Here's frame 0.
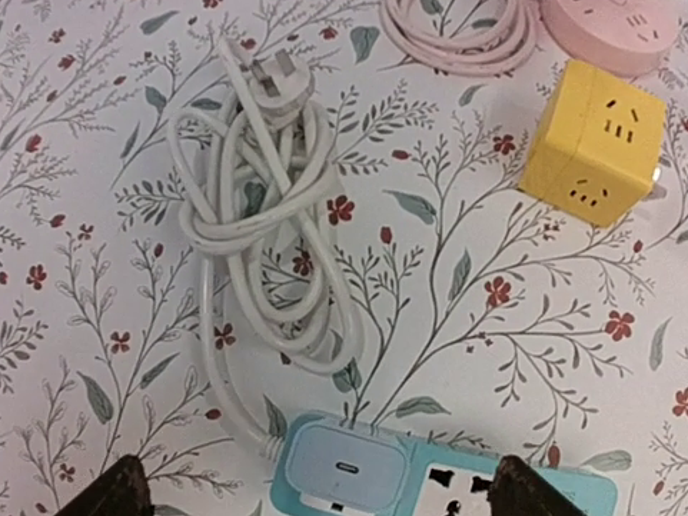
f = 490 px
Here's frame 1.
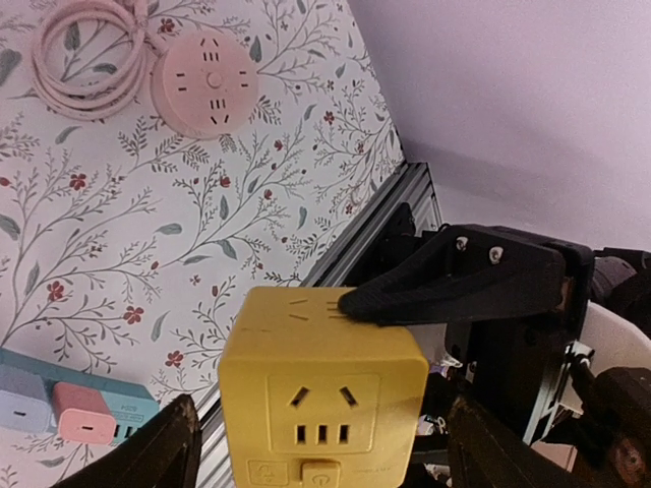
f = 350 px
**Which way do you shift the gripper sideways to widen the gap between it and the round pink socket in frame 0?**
left

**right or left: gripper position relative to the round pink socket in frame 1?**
right

